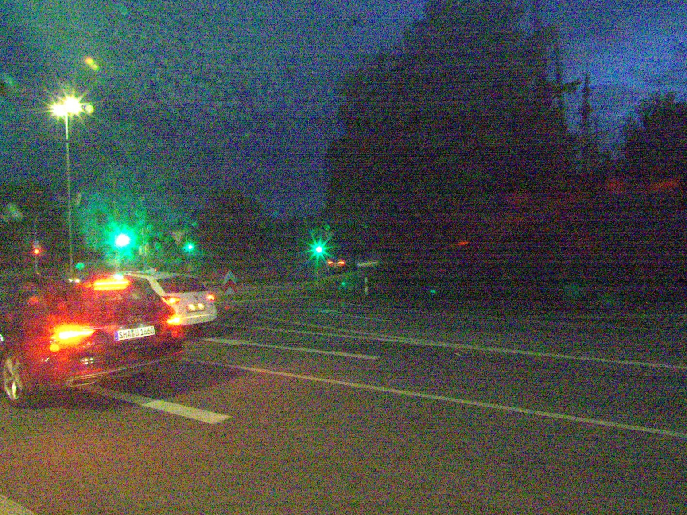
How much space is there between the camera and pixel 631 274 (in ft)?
49.8

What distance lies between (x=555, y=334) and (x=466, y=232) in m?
10.8

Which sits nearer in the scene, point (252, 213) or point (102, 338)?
point (102, 338)

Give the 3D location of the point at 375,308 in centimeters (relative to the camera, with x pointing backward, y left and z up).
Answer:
(-1637, -119, -185)

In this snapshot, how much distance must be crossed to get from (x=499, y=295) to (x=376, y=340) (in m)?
10.8

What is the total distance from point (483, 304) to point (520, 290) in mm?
1461

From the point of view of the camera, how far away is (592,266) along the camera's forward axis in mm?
15796

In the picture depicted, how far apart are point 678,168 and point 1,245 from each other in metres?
68.3

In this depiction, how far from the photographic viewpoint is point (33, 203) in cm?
4834

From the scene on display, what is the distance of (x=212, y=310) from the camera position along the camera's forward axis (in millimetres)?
9657

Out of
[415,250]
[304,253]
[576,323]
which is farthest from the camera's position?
[304,253]

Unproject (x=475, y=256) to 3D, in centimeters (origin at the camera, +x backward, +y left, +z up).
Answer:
(-1986, -596, 3)

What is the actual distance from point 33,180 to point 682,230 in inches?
2396

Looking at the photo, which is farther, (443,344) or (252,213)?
(252,213)

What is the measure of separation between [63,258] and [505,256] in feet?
165

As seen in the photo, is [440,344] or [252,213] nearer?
[440,344]

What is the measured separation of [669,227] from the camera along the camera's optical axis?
15495mm

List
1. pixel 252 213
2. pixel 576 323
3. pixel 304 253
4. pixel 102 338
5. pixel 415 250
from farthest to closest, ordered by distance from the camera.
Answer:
1. pixel 304 253
2. pixel 252 213
3. pixel 415 250
4. pixel 576 323
5. pixel 102 338

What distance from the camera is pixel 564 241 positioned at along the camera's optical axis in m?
16.5

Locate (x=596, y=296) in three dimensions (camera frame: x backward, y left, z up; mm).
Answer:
(-15371, -8769, -1282)

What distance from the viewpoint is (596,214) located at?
636 inches

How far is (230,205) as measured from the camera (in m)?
66.3

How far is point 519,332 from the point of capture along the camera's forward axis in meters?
10.4
